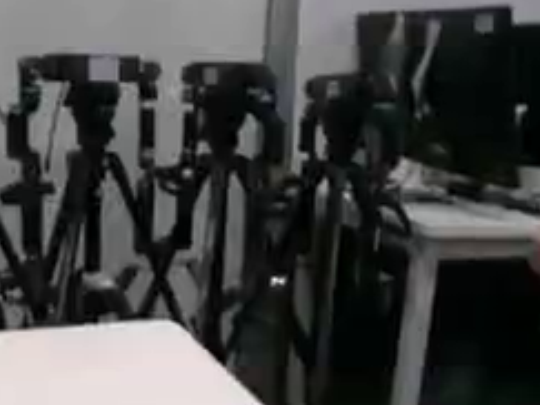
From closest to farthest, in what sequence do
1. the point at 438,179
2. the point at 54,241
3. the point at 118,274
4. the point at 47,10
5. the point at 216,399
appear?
the point at 216,399, the point at 54,241, the point at 118,274, the point at 47,10, the point at 438,179

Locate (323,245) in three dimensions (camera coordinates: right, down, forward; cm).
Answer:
(10.2, 9.1, 155.1)

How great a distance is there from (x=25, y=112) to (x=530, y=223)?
3.477ft

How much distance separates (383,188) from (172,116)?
575mm

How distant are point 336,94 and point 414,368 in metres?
0.580

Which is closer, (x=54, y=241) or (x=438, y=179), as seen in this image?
(x=54, y=241)

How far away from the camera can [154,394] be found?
0.614 metres

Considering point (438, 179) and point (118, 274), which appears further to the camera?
point (438, 179)

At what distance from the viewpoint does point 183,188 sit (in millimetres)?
1550

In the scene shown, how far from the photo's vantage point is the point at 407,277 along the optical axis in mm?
1571

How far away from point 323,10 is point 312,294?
0.831m

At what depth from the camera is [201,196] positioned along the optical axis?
1.629 metres

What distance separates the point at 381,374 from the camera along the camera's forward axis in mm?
1675

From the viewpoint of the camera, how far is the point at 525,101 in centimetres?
181.7

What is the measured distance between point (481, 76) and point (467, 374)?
69.0 centimetres

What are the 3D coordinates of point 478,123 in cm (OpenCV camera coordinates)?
(41.7, -15.5, 165.2)

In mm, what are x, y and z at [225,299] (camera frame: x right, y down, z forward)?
(-91, 193, 1476)

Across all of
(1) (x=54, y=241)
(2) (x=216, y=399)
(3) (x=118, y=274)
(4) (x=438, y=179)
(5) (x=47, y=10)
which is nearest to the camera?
(2) (x=216, y=399)

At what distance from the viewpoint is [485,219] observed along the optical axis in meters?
1.676

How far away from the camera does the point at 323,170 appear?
5.236ft

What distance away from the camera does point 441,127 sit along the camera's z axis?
1.767 m

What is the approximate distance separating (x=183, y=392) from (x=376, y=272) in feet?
2.934
